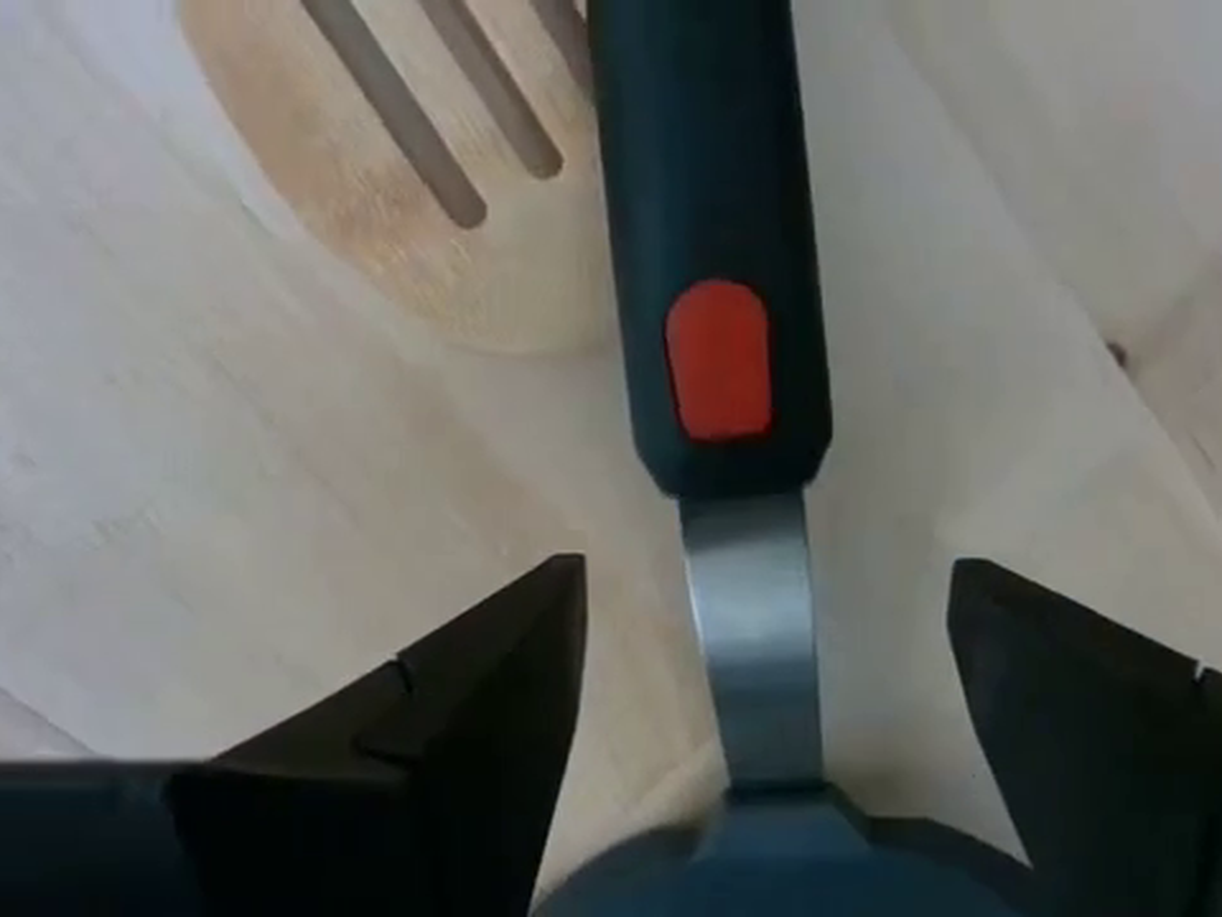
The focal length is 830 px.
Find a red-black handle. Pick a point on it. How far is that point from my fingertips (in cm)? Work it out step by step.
Where the fingertips would meet: at (772, 608), depth ≈ 11.0 cm
Red-black handle: at (693, 54), depth ≈ 10.0 cm
Forward = object depth - fingertip depth = 10.0 - 11.0 = -1.0 cm
Right of the fingertips ≈ -1.0 cm
Down from the fingertips ≈ -6.9 cm
Straight-line distance = √(forward² + right² + down²) = √((-1.0)² + (-1.0)² + (-6.9)²) = 7.0 cm
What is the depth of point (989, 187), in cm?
13.7
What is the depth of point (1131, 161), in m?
0.141
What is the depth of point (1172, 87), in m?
0.140
